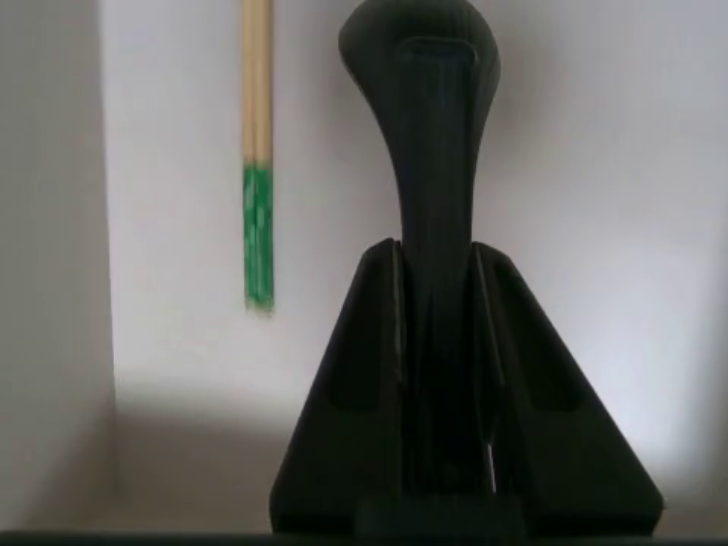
the spot at pixel (654, 416) z-depth (millimetres) ... 245
the chopsticks at (257, 167) range from camera (millimetres) ... 249
the spot at pixel (176, 94) farther than the spot at pixel (3, 50) by (millimetres) ... 52
camera-nearest of the spot at pixel (622, 143) and the spot at pixel (122, 137) ... spot at pixel (622, 143)
the spot at pixel (150, 96) z-depth (millimetres) ... 251
direct distance the spot at pixel (654, 416)–the chopsticks at (257, 167) (millimetres) ... 239
